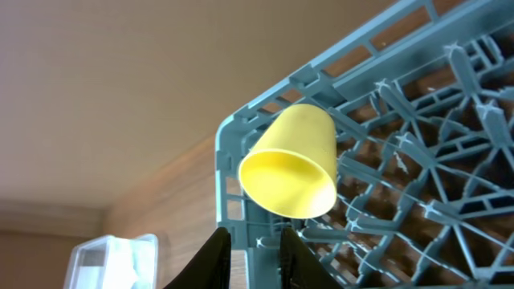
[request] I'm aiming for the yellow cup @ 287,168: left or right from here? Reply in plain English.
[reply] Relative to the gripper, the yellow cup @ 287,168 is on the right.
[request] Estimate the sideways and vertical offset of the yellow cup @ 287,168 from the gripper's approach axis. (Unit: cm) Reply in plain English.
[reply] The sideways and vertical offset from the gripper's axis to the yellow cup @ 287,168 is 2.7 centimetres right and 3.6 centimetres down.
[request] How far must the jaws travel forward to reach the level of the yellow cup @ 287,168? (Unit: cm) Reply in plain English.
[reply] The yellow cup @ 287,168 lies ahead of the gripper tips, along the gripper axis, by 11.6 centimetres.
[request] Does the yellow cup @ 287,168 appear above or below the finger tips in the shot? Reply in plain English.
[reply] In the shot, the yellow cup @ 287,168 is above the finger tips.
